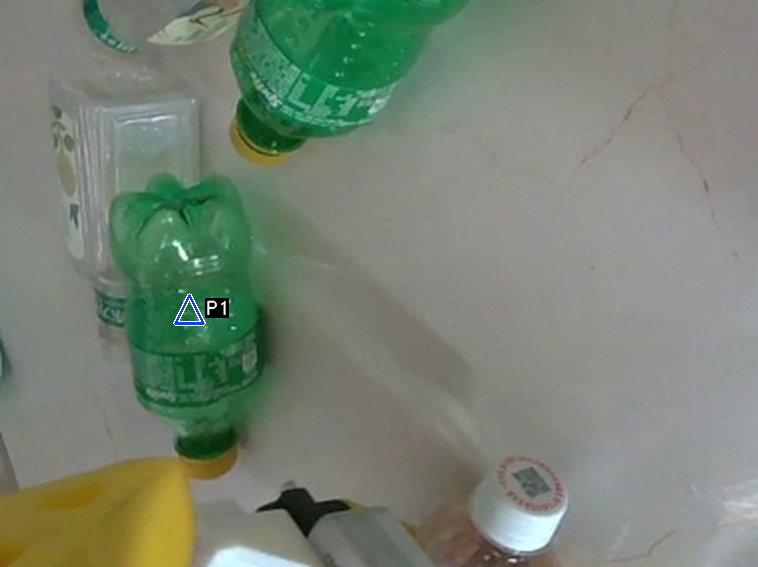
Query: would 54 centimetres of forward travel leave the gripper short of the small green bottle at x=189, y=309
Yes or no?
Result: No.
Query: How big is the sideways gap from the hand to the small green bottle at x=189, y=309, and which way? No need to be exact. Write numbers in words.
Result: Thirteen centimetres left.
